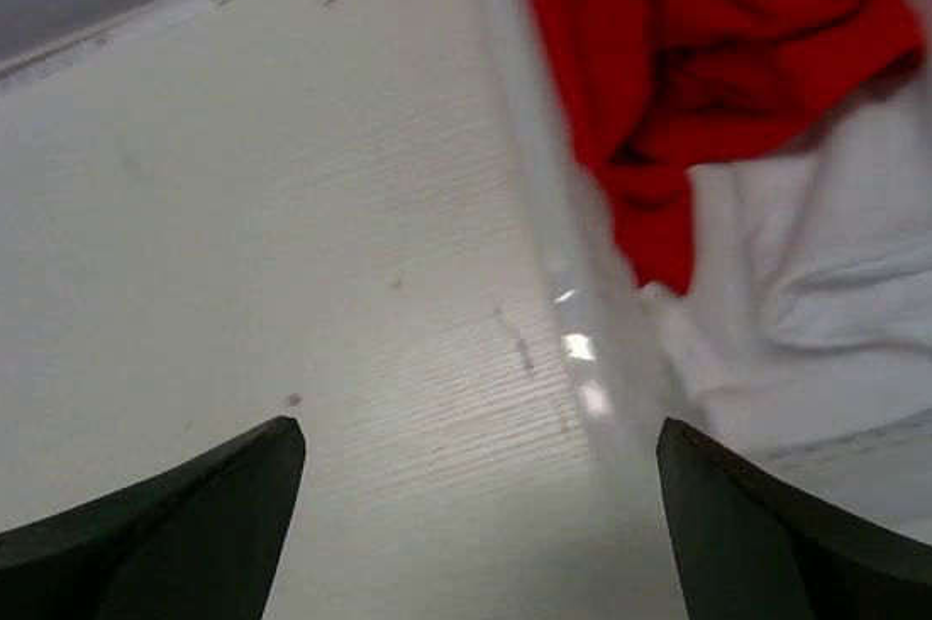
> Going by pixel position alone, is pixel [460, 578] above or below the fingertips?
In the camera image, pixel [460, 578] is below the fingertips.
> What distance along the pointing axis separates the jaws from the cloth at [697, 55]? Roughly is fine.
About 14 centimetres along the axis.
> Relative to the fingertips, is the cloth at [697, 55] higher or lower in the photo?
In the photo, the cloth at [697, 55] appears higher than the fingertips.
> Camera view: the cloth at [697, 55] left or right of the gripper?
right
